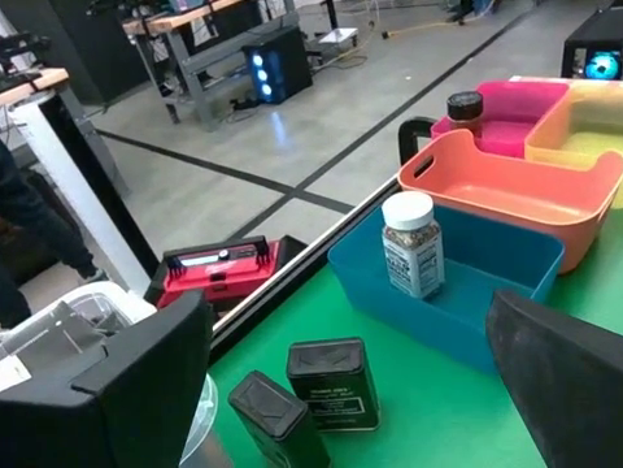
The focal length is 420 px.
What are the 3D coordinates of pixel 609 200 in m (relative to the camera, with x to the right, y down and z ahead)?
(0.269, -0.030, 0.377)

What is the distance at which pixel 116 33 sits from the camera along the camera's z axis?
4564 mm

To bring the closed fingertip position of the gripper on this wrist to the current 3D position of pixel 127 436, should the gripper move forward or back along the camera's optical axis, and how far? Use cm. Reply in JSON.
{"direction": "back", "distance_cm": 4.4}

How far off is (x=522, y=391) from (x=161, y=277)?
1.35 m

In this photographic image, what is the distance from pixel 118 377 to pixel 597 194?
510 millimetres

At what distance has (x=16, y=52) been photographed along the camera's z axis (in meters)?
2.47

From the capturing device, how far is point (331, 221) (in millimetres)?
2010

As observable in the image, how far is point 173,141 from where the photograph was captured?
3402 millimetres

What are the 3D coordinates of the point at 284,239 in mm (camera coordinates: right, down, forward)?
(-82, 18, 1299)

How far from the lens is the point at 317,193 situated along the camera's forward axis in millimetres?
2252

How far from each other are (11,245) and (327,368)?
2.54 meters

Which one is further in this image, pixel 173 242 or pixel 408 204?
pixel 173 242

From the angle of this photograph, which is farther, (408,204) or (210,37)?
(210,37)

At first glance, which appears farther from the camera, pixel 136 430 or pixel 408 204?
pixel 408 204

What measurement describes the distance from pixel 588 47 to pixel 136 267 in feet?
7.16

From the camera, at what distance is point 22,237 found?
7.423ft

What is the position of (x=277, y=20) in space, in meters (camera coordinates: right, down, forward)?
(-0.289, -1.788, 3.520)

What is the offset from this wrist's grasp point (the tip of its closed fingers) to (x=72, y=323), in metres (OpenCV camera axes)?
(-0.170, 0.040, 0.169)

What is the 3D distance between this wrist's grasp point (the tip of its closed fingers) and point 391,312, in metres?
0.30

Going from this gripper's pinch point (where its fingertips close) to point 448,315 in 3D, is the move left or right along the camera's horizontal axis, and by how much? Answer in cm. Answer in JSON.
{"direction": "right", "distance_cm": 9.9}

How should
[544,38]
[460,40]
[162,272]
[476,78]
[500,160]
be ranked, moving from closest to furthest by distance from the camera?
[500,160]
[162,272]
[476,78]
[544,38]
[460,40]

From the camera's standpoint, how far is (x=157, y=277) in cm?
133.2

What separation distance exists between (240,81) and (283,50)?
1.605ft

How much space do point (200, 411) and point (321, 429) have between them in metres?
0.15

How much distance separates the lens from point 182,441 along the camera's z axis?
3.37 inches

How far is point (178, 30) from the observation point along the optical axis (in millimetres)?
3024

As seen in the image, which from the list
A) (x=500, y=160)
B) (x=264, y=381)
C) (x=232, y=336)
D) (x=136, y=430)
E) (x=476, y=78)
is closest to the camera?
(x=136, y=430)
